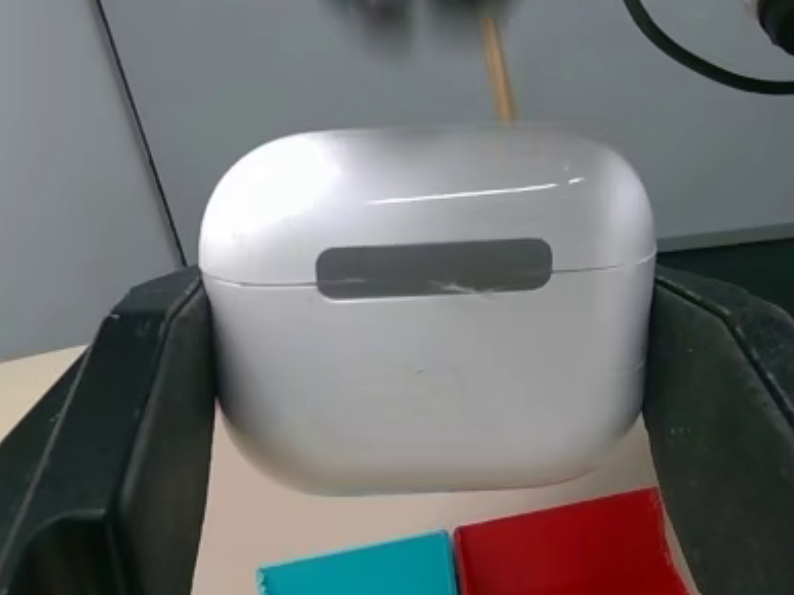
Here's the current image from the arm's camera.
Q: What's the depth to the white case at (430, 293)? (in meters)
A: 0.087 m
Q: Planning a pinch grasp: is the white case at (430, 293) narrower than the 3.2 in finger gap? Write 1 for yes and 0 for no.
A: 1
